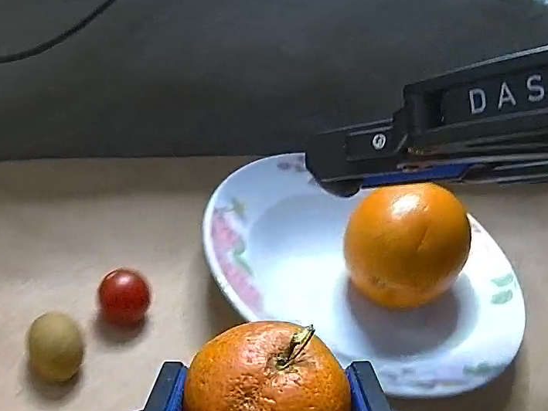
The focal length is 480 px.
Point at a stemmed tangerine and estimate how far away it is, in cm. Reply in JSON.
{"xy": [267, 402], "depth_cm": 9.6}
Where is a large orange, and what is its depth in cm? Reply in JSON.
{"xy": [406, 234], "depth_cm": 21.0}
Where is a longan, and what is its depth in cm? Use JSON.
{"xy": [55, 346], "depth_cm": 16.8}
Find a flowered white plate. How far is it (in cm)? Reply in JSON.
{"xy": [246, 234], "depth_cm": 24.5}
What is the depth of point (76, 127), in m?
0.276
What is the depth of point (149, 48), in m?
0.257
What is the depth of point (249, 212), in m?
0.255
